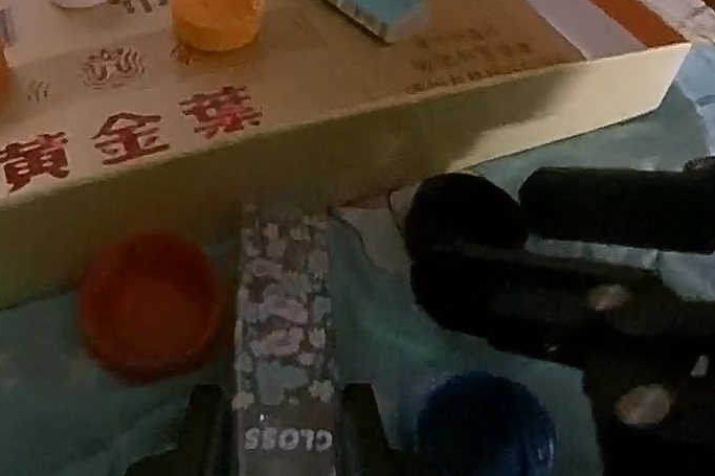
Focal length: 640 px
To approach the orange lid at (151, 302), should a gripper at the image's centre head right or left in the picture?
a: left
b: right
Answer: a
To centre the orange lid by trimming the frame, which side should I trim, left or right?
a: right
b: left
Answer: a
